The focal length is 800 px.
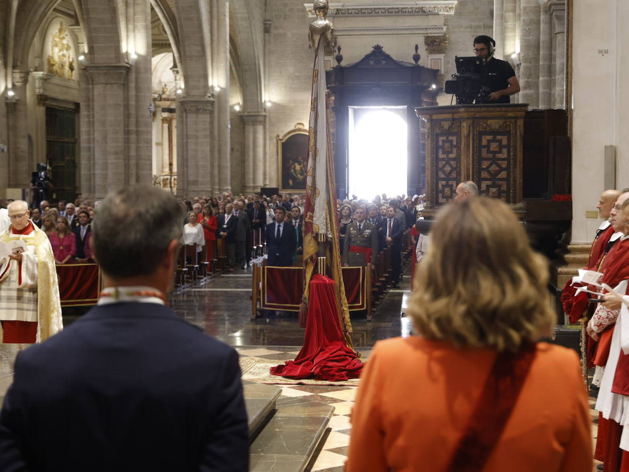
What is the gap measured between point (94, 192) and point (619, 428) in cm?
1520

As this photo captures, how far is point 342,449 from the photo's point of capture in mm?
5498

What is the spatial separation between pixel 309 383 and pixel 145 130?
1188 centimetres

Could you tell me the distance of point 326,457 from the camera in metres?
5.28

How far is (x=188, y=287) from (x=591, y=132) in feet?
29.1

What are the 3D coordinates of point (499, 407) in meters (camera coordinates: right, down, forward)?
(0.37, 0.34, 1.59)

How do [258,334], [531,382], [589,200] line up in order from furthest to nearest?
[258,334] > [589,200] > [531,382]

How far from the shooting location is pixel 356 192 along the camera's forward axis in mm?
29557

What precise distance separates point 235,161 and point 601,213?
27.7 m

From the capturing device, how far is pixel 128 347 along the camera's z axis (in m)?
1.72

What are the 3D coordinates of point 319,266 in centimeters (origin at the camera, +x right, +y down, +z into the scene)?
(5, 30, 792)

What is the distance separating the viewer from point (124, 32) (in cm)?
1785

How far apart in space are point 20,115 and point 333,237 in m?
21.6

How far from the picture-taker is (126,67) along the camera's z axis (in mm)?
17692

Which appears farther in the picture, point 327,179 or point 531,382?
point 327,179

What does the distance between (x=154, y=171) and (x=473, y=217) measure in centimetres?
3563

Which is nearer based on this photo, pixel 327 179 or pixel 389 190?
pixel 327 179

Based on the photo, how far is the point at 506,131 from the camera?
7.69 meters

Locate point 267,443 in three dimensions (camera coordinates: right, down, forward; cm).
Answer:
(-30, 131, 505)

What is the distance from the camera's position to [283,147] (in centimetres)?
3191

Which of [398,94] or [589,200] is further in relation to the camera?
[398,94]

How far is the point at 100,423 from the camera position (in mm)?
1705

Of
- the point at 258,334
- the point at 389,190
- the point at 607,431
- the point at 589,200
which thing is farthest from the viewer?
the point at 389,190
